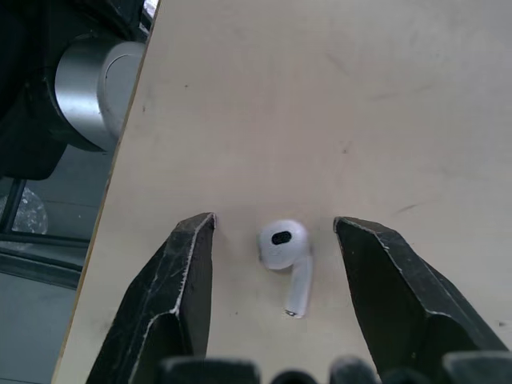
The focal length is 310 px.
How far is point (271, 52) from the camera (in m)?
0.109
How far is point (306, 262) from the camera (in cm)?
10.0
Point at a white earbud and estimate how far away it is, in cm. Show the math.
Location: (285, 248)
Edges: (278, 220), (298, 318)
Apparent span = √((298 - 278)² + (318 - 220)²) = 100 px
True span ≈ 3.1 cm
Distance = focal length · true span / apparent span = 310 · 3.1 / 100 = 9.6 cm
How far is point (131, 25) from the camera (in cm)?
26.1
